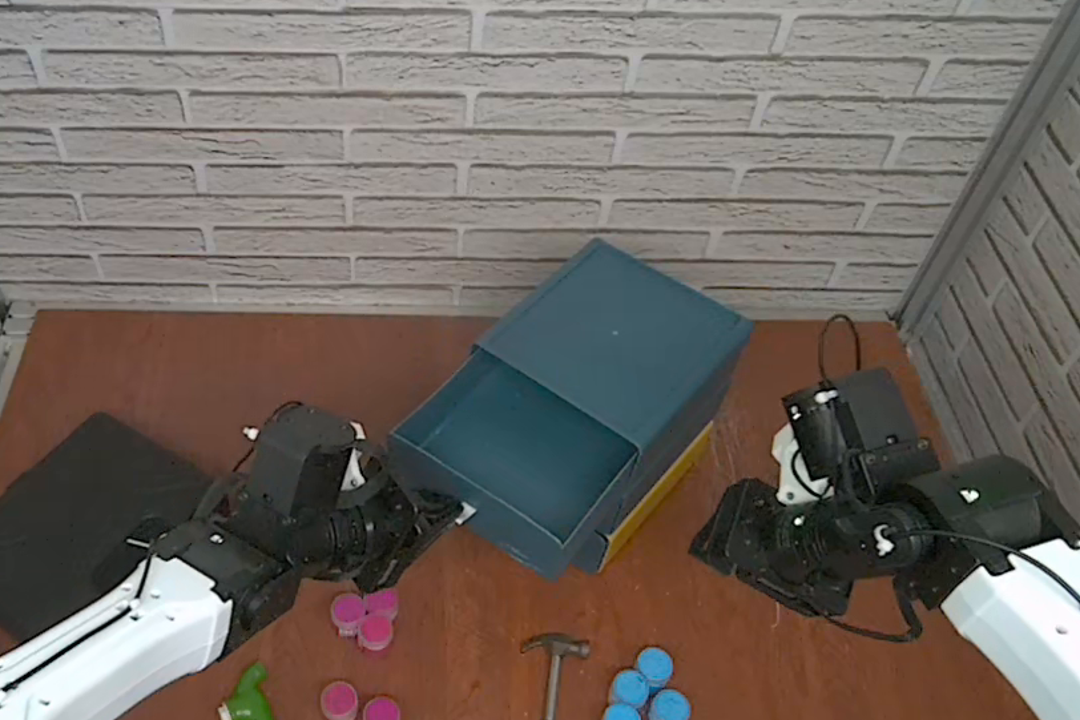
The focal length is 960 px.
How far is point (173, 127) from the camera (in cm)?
106.5
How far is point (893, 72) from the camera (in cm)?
101.0
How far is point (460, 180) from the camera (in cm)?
112.4
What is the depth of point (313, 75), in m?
1.018
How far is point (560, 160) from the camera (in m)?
1.096
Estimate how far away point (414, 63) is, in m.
1.006
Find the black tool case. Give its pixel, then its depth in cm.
(45, 485), 101.3 cm
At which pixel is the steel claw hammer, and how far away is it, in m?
(556, 646), 0.934 m
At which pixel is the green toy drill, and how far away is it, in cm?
(249, 708), 88.8 cm
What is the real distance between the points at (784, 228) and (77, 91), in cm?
83.4
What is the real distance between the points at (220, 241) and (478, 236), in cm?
31.8
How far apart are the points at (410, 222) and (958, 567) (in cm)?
78.5
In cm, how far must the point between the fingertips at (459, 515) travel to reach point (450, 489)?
2.5
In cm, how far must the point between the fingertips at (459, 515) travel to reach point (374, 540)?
12.0
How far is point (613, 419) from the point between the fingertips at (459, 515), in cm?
15.9
